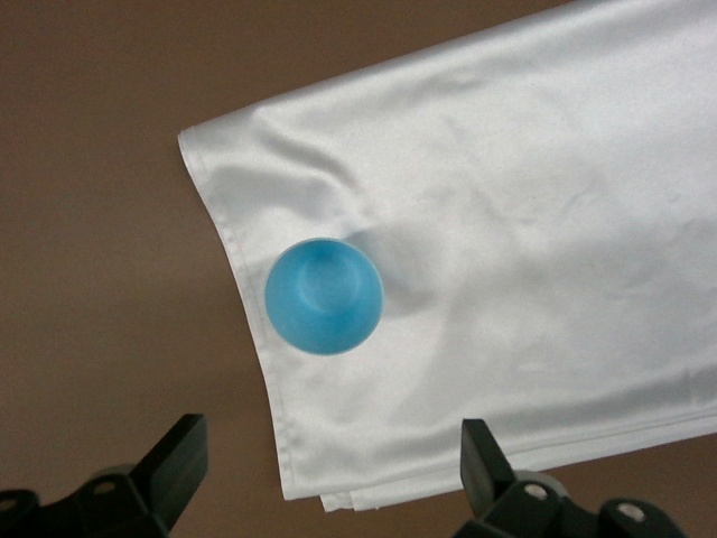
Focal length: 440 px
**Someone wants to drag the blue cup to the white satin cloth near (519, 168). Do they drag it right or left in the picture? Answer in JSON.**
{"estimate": "right"}

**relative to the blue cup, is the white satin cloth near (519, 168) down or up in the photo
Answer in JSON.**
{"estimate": "up"}

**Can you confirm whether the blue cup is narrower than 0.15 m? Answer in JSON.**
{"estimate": true}

